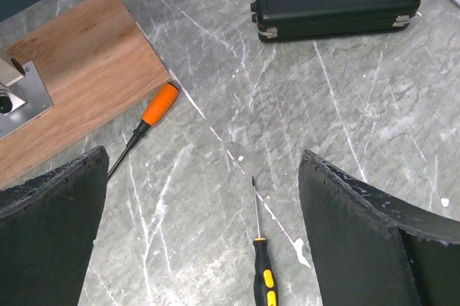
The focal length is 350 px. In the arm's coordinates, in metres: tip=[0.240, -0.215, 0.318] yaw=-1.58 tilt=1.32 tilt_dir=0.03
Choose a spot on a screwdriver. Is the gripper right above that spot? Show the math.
Screwdriver: pixel (265, 281)
Spot straight below the gripper: (246, 232)
Offset right in the picture ≈ 0.021 m
Offset up in the picture ≈ -0.053 m
Picture right, in the arm's axes = (cos(yaw), sin(yaw)) = (cos(-1.58), sin(-1.58)) = (-0.009, -1.000)
Picture up, in the arm's axes = (-sin(yaw), cos(yaw)) = (1.000, -0.009)
Move = offset right × picture right + offset up × picture up = 0.021 × (-0.009, -1.000) + (-0.053) × (1.000, -0.009) = (-0.053, -0.021) m
New position = tip + move = (0.240, -0.215) + (-0.053, -0.021) = (0.187, -0.236) m
Length of the move = √((-0.053)² + (-0.021)²) = 0.057 m
Lined up (within 0.02 m)? 0.057 ≥ 0.02, so no
